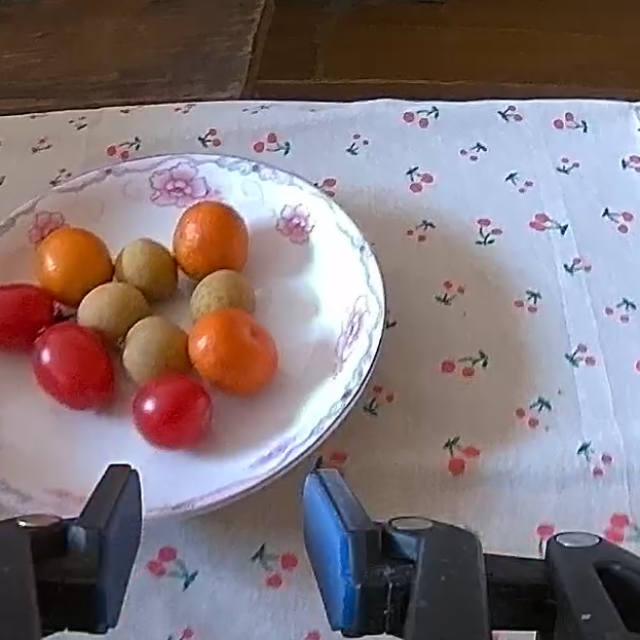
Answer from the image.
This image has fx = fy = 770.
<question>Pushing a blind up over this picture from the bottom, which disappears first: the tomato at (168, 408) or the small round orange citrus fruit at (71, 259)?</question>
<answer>the tomato</answer>
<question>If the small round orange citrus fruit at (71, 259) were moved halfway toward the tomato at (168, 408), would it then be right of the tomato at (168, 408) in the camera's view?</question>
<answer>no</answer>
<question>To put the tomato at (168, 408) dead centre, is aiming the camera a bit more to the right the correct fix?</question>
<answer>no</answer>
